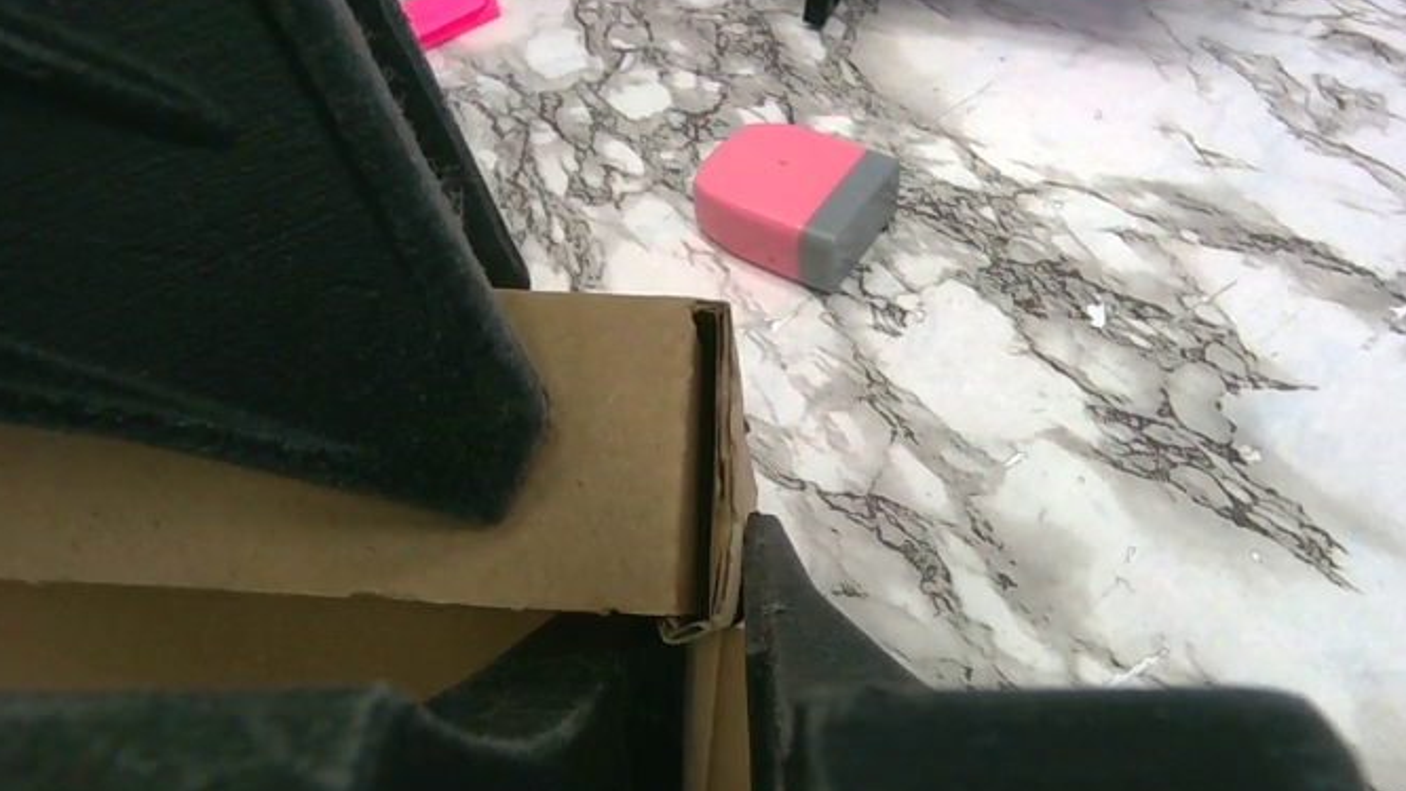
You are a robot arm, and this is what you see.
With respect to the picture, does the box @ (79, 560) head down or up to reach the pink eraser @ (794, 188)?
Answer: Up.
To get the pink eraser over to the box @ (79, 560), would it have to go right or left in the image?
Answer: Left.
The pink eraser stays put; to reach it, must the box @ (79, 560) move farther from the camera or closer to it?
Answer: Farther.
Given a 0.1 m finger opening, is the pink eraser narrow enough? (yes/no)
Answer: Yes.
